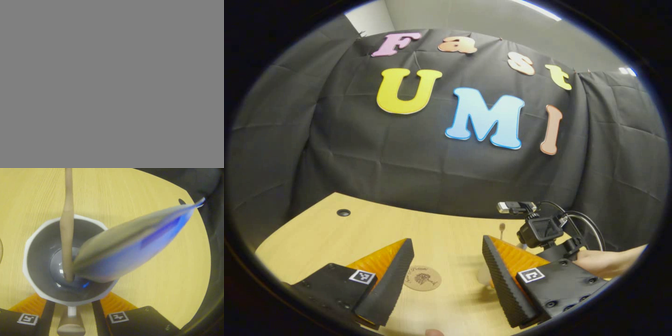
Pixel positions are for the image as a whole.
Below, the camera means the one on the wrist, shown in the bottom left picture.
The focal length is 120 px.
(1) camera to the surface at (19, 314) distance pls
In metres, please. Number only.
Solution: 0.054
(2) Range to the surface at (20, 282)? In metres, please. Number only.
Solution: 0.127
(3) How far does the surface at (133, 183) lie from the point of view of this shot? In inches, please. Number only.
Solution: 10.6
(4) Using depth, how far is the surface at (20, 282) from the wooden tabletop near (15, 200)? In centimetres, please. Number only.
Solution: 19.1
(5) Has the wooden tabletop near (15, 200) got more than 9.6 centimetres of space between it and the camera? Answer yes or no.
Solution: Yes.
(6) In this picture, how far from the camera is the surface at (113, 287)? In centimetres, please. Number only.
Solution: 17.8
